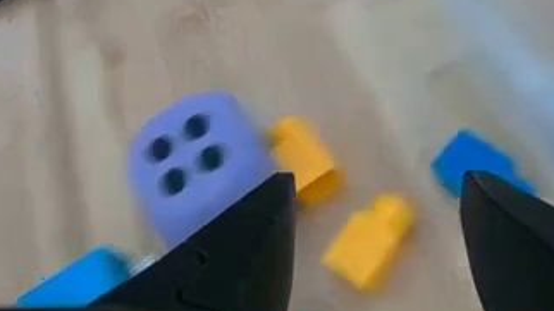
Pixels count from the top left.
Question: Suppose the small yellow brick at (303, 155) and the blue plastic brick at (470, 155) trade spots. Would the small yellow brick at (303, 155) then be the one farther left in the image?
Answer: no

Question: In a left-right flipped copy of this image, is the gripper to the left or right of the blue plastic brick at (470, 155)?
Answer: right

